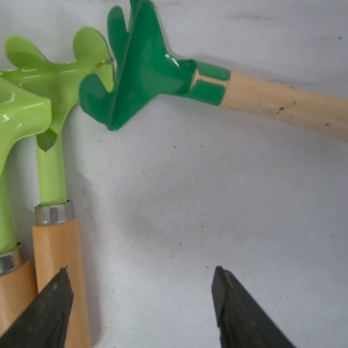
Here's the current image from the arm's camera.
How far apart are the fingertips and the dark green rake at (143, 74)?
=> My estimate: 0.094 m.
